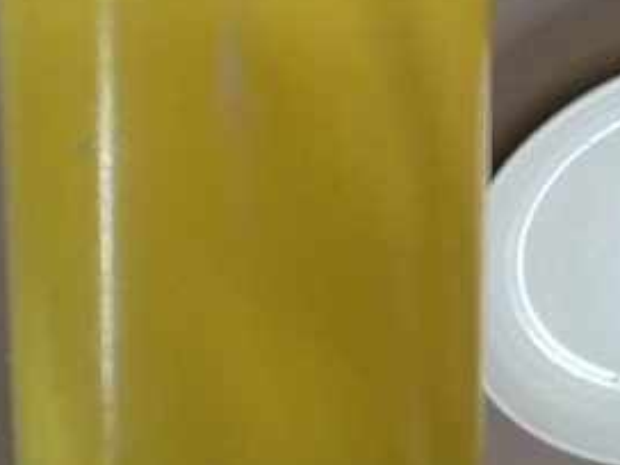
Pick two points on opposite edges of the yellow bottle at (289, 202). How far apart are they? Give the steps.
True size ≈ 4.2 cm
Endpoints: (7, 202), (479, 202)
Size in pixels = 479 − 7 = 472 px
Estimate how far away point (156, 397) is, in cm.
7.3
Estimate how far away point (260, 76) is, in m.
0.069
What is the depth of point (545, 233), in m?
0.348
